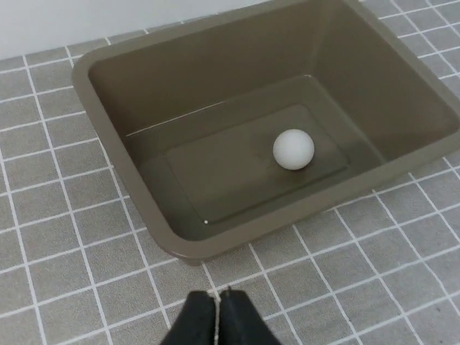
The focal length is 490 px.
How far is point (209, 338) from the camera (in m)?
0.09
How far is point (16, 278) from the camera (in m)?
0.42
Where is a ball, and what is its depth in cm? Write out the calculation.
Pixel: (294, 146)
Endpoints: (293, 129), (293, 170)
Span in pixels = 170 - 129 = 41 px
True span ≈ 4.0 cm
Distance = focal length * true span / span in pixels = 490 * 4.0 / 41 = 47.8 cm
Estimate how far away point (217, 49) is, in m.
0.48
